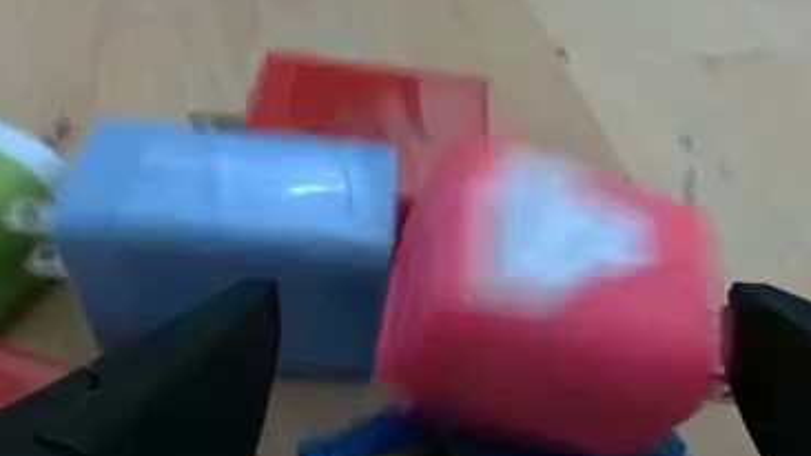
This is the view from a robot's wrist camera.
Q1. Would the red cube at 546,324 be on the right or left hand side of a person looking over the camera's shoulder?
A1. Right.

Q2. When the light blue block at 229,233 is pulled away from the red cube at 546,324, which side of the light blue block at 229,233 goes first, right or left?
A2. Left.

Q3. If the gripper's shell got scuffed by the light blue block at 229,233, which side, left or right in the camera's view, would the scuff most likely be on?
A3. Left.

